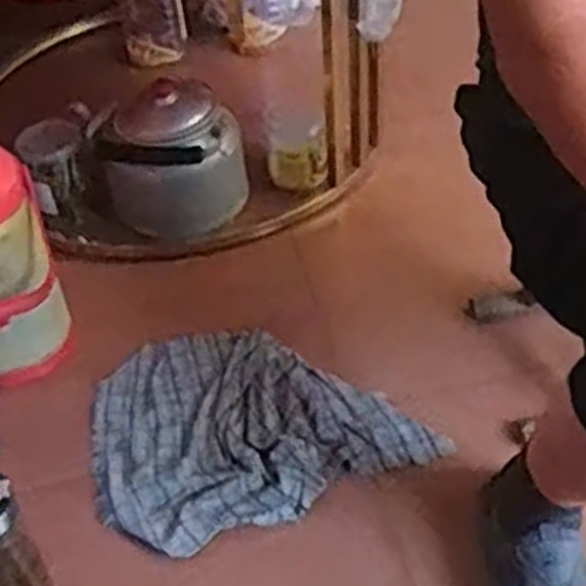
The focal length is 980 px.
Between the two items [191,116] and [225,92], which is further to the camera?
[225,92]

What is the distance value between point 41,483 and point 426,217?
663 mm

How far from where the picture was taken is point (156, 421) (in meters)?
1.210

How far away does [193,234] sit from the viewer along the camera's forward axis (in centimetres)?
144.4

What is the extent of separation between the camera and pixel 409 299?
1.384m

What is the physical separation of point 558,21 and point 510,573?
0.595 metres

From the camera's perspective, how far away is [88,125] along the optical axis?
1.396 meters

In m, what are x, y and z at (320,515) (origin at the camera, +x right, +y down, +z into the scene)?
(0.031, 0.248, 1.106)

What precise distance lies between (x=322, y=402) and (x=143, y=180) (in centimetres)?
43.7

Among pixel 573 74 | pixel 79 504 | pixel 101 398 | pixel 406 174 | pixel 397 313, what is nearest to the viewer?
pixel 573 74

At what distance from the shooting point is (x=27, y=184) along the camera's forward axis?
1160 mm

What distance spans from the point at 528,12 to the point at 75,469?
0.753 meters

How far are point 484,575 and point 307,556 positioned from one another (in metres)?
0.189

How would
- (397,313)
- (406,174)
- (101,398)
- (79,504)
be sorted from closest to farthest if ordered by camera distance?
(79,504) < (101,398) < (397,313) < (406,174)

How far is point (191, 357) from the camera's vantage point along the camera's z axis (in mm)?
1295

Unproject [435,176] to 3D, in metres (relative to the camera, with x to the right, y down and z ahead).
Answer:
(0.222, -0.183, 1.517)

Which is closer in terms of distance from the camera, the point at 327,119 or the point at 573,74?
the point at 573,74

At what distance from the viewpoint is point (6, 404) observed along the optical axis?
1.256m

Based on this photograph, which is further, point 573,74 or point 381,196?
point 381,196

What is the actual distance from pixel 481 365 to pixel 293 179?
16.87 inches

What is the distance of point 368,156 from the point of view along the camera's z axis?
5.003 ft

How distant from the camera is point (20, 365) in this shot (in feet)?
4.104

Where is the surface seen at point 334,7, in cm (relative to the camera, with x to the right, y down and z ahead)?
(5.7, -39.0, 132.1)
